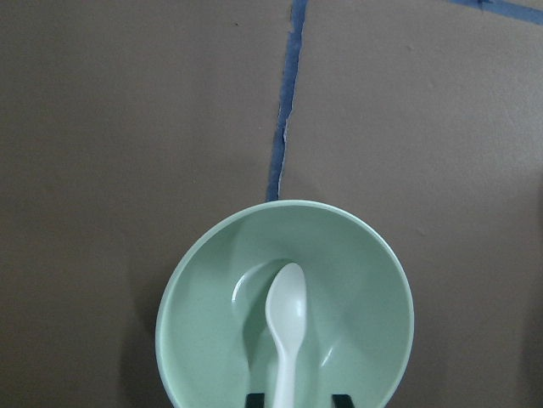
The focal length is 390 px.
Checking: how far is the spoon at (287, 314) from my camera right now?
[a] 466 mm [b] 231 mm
b
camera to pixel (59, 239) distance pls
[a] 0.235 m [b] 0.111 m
a
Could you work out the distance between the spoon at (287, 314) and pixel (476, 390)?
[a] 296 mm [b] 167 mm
b
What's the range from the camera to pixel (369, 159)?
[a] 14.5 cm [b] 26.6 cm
b
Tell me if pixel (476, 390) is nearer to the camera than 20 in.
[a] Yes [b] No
a
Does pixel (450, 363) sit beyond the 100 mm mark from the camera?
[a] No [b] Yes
b
